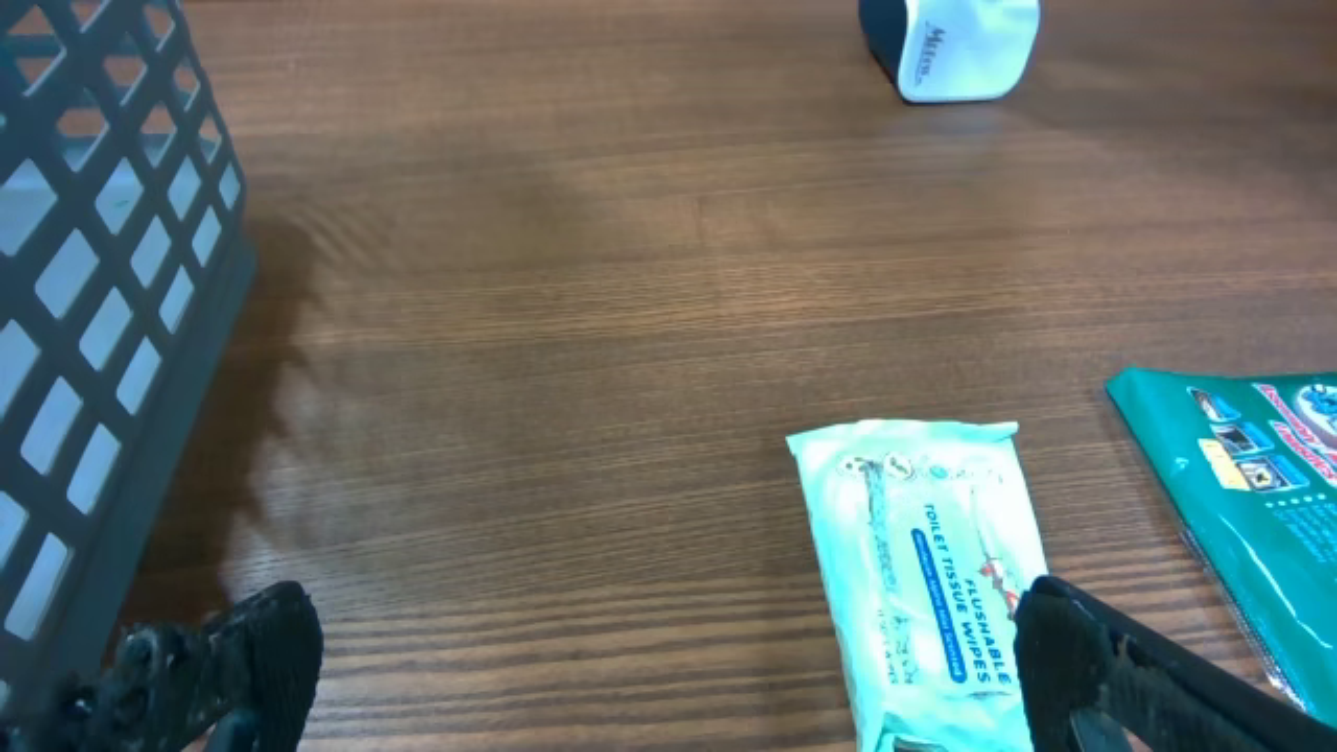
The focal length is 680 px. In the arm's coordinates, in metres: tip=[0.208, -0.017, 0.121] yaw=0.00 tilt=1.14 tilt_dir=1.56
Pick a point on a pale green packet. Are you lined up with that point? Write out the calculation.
Pale green packet: at (930, 554)
Where the gripper would land if lowered vertically: below the picture
Offset right in the picture ~ 0.086 m
Offset up in the picture ~ 0.058 m
Picture right, in the arm's axes = (cos(yaw), sin(yaw)) = (cos(0.00), sin(0.00)) = (1.000, 0.000)
Picture up, in the arm's axes = (-sin(yaw), cos(yaw)) = (0.000, 1.000)
Move = offset right * picture right + offset up * picture up = 0.086 * (1.000, 0.000) + 0.058 * (0.000, 1.000) = (0.086, 0.058) m
Target = tip + move = (0.208, -0.017) + (0.086, 0.058) = (0.294, 0.041) m
Distance to move = sqrt(0.086**2 + 0.058**2) = 0.104 m
Lined up (within 0.02 m)? 0.104 >= 0.02, so no
